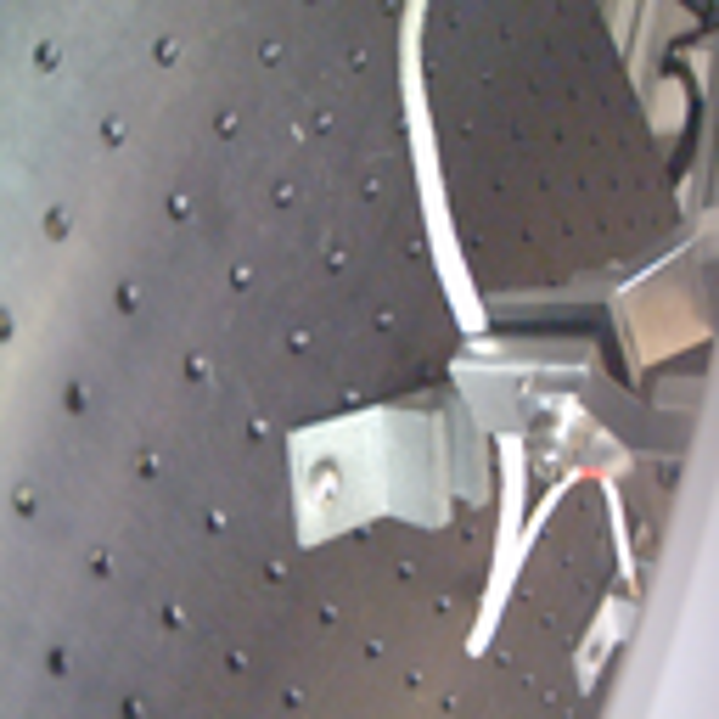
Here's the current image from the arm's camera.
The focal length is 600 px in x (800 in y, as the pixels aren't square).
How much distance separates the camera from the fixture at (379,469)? The depth is 20.3 centimeters.
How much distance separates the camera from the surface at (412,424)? The depth is 18.9 centimeters.
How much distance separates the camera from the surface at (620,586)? The depth is 30.8 centimeters.
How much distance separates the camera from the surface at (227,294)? The depth is 17.2 centimeters.
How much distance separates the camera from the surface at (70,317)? The depth is 14.4 centimeters.
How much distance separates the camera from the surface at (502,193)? The depth is 24.5 centimeters.
